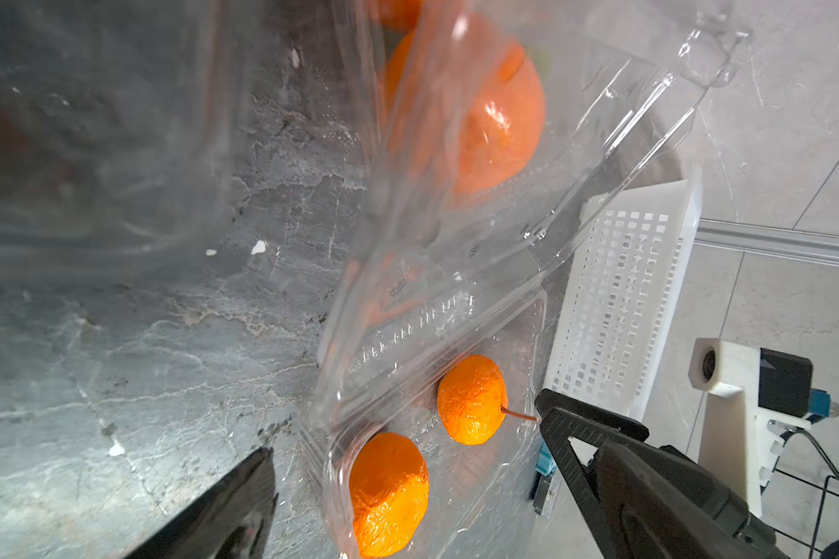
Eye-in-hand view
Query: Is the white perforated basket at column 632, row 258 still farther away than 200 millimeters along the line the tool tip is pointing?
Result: yes
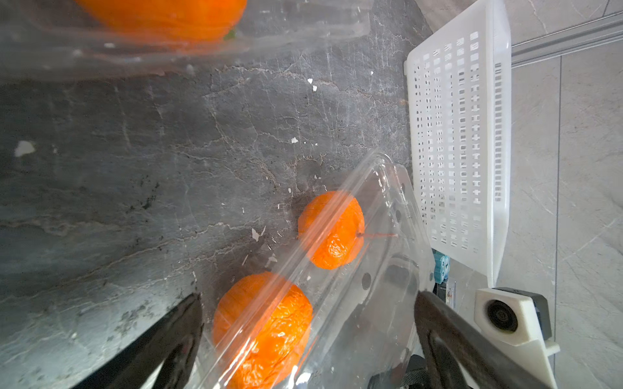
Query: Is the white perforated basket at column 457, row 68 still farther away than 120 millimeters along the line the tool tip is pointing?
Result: yes
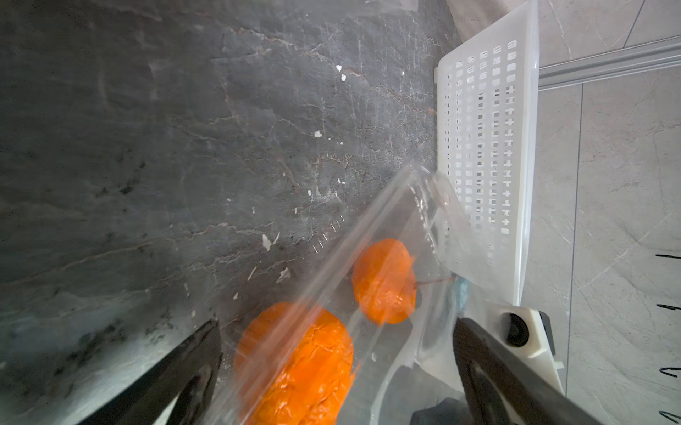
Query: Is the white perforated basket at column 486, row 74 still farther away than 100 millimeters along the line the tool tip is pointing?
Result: yes
